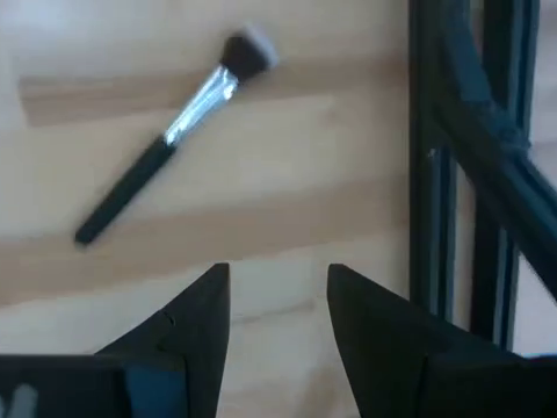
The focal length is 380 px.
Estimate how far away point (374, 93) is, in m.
0.218
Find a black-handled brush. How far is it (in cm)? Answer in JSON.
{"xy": [248, 59], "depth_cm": 19.5}
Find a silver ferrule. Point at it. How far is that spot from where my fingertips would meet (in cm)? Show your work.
Where the fingertips would meet: at (280, 274), depth ≈ 10.9 cm
Silver ferrule: at (217, 88), depth ≈ 19.5 cm
Forward = object depth − fingertip depth = 19.5 − 10.9 = 8.6 cm
Right of the fingertips ≈ -2.4 cm
Down from the fingertips ≈ -8.1 cm
Straight-line distance = √(forward² + right² + down²) = √(8.6² + (-2.4)² + (-8.1)²) = 12.1 cm
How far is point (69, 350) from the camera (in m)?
0.214
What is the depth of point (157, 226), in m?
0.208
